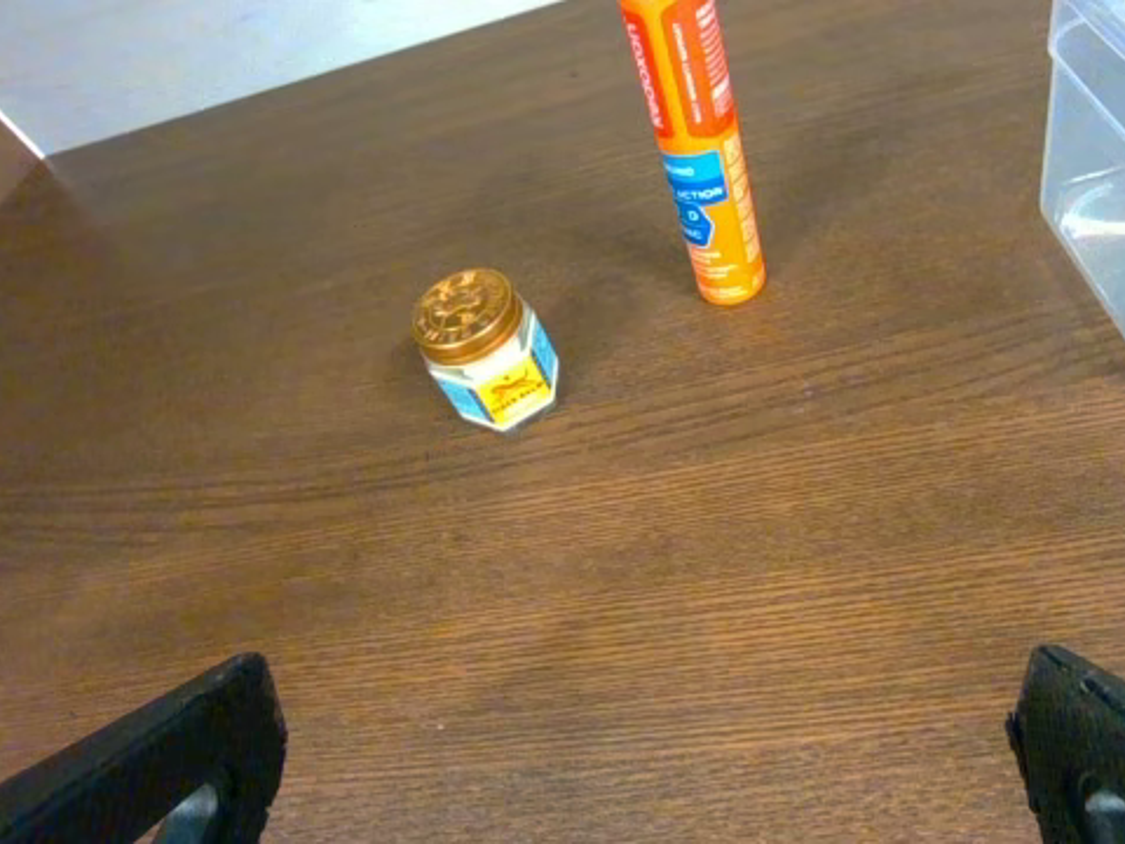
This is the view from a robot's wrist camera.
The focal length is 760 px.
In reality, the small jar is 4.3 cm wide.
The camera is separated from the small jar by 26.1 cm.
